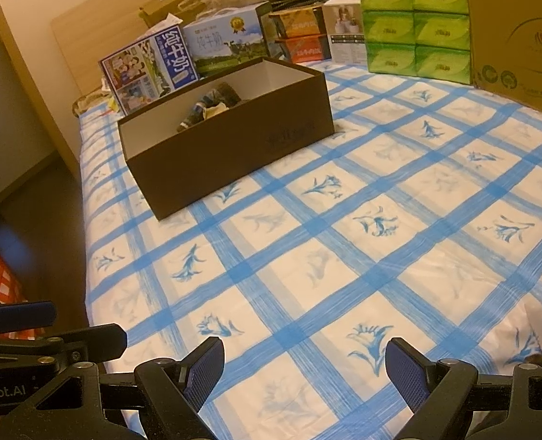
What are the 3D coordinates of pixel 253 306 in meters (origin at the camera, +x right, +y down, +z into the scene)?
(-0.019, 0.093, 0.383)

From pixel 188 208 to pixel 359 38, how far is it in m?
0.631

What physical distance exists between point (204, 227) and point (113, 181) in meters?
0.352

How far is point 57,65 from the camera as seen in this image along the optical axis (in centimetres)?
152.2

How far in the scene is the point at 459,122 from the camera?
55.8 centimetres

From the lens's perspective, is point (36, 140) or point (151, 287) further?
point (36, 140)

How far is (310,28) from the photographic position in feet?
3.086

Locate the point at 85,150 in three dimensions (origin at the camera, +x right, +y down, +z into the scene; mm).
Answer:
(-579, -228, 1002)

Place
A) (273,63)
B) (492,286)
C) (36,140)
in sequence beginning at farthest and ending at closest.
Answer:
(36,140) > (273,63) > (492,286)

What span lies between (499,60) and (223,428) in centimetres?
77.1

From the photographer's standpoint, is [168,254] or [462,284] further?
[168,254]

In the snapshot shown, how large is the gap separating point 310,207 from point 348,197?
0.052 metres

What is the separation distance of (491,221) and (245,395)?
1.121 ft

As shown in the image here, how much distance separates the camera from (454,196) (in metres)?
0.427

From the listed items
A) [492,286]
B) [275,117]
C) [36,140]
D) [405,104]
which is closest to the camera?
[492,286]

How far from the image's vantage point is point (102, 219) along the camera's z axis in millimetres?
630

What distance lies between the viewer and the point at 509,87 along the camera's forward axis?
1.893 ft

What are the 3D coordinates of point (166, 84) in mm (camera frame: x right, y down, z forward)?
(-352, -455, 1109)

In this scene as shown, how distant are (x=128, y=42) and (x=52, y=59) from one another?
1.397ft

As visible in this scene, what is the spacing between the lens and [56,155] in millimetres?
2654

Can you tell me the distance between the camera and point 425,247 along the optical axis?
1.236 ft

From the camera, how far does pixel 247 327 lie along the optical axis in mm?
364

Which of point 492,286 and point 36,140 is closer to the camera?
point 492,286
